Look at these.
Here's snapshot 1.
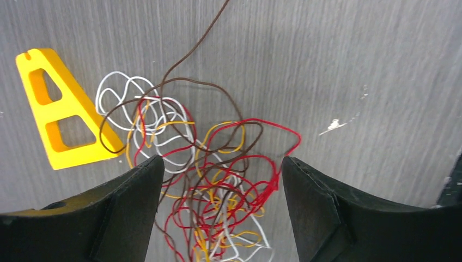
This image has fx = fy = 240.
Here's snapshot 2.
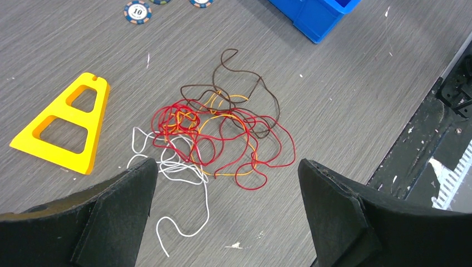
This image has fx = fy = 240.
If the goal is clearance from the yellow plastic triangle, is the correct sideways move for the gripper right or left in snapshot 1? Right
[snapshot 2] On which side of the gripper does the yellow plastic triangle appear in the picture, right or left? Left
